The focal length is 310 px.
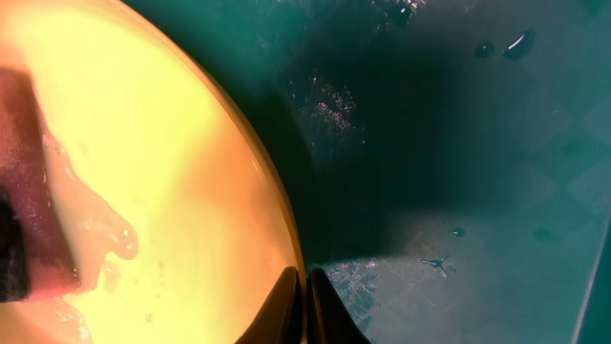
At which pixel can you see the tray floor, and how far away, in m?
(458, 143), 0.084 m

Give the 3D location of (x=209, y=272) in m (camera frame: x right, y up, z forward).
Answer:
(-0.036, -0.039, 0.118)

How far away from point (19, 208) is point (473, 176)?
17.0 cm

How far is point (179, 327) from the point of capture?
0.430 feet

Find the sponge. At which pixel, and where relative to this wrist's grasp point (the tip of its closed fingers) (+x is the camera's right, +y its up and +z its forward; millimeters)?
(25, 191), offset (-113, 26, 31)

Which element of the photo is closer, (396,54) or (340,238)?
(396,54)

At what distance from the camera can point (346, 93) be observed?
87 millimetres

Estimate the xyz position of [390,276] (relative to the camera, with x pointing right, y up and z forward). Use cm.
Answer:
(2.9, -3.5, 10.1)

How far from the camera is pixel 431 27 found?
0.253ft

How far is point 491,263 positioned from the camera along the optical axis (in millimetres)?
91

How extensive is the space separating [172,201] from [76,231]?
54mm

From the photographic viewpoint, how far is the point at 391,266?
100 millimetres

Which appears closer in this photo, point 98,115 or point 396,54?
point 396,54

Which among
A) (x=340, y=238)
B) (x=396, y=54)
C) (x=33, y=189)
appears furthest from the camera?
(x=33, y=189)

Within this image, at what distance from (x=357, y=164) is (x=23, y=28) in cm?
12.0

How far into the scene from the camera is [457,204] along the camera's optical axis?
0.089m

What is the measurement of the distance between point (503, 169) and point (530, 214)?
0.60 inches

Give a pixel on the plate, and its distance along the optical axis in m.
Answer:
[143,143], 0.107 m

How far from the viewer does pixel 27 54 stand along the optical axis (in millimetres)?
108

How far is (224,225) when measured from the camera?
4.29 inches
